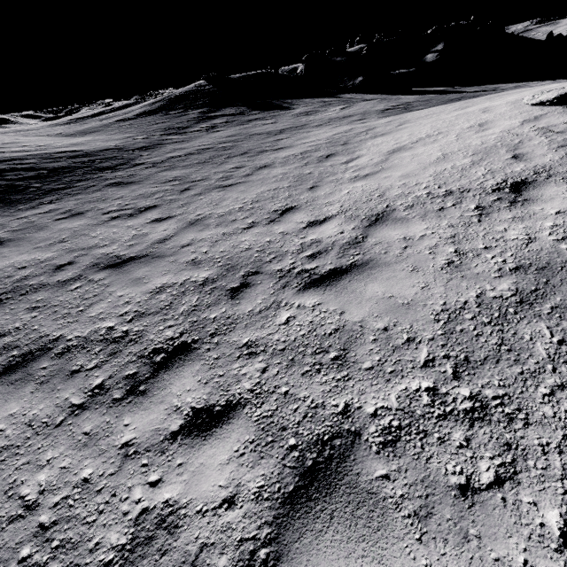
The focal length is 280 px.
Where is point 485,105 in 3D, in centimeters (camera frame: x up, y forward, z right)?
(577, 920, 654)

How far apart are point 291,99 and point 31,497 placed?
87.3 ft

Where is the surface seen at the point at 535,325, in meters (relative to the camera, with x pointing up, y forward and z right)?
(-0.40, 2.70, 2.40)

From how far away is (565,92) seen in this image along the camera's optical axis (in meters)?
6.72

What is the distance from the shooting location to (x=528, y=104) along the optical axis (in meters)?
7.61

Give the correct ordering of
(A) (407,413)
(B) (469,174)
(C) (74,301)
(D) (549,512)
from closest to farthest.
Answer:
(D) (549,512) < (A) (407,413) < (C) (74,301) < (B) (469,174)

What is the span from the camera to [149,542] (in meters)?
2.04

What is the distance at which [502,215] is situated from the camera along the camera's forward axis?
4.11m

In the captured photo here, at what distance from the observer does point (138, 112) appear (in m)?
25.2

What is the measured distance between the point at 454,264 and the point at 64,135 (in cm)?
2690

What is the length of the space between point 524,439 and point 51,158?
61.1ft

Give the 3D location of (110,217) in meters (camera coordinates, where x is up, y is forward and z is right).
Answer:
(1.78, 7.64, -4.67)

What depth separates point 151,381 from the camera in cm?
321

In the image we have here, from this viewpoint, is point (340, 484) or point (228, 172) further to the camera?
point (228, 172)

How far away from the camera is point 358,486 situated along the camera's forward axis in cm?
204

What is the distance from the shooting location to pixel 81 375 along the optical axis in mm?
3436

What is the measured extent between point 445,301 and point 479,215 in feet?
6.65

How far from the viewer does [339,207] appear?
5941 millimetres

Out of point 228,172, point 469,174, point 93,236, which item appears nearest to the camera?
point 469,174

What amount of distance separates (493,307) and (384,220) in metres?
2.49

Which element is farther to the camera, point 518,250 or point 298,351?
point 518,250

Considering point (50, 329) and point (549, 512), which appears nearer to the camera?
point (549, 512)

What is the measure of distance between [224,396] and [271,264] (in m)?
2.39
